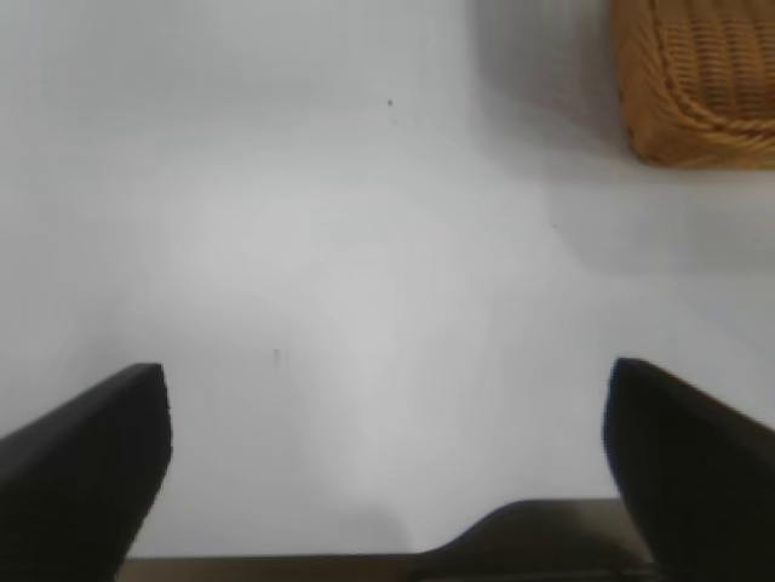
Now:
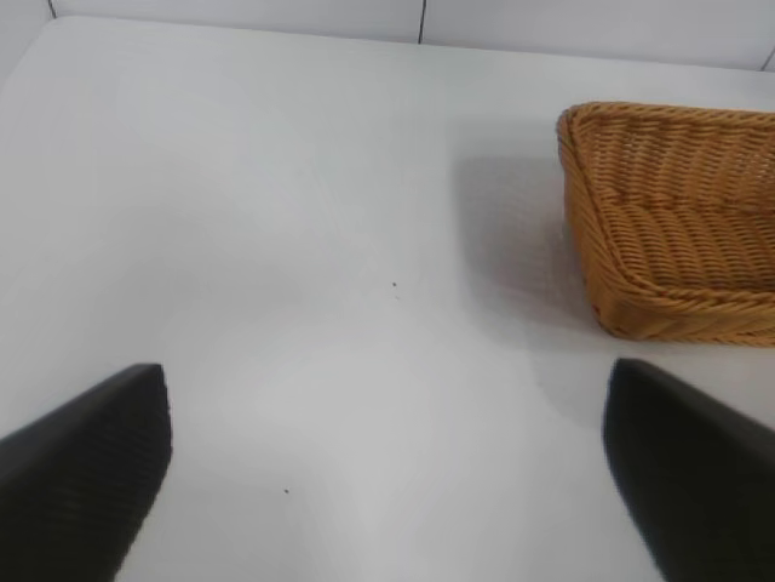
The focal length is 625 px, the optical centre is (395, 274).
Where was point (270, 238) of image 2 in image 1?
[237, 41]
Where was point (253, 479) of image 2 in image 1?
[242, 338]
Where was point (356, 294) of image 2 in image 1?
[346, 115]
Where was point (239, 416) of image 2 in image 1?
[220, 268]
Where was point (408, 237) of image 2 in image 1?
[407, 36]
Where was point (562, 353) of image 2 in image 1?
[585, 184]
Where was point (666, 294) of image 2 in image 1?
[726, 127]
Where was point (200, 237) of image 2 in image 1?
[150, 41]
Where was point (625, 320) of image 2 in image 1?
[666, 152]
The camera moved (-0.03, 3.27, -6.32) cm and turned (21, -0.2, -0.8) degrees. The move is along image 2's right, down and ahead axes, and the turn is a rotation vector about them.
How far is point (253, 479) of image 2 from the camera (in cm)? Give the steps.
Match in image 1: (242, 338)
Lens distortion: small
Without the rotation = (242, 338) rotated by (-21, 0.2, 0.8) degrees = (224, 588)
Shift in y = 588 − 479 = 109 px
Pixels from centre = 588 − 274 = 314 px
Depth = (focal length × move down − pixels from centre × move ahead) / shift = (625 × 3.27 − 314 × (-6.32)) / 109 = (2043.75 − (-1984.48)) / 109 = 4028.23 / 109 = 37.0 cm
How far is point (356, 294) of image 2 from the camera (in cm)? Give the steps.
Match in image 1: (346, 115)
Lens distortion: small
Without the rotation = (346, 115) rotated by (-21, 0.2, 0.8) degrees = (350, 347)
Shift in y = 347 − 294 = 53 px
Pixels from centre = 347 − 274 = 73 px
Depth = (focal length × move down − pixels from centre × move ahead) / shift = (625 × 3.27 − 73 × (-6.32)) / 53 = (2043.75 − (-461.36)) / 53 = 2505.11 / 53 = 47.3 cm
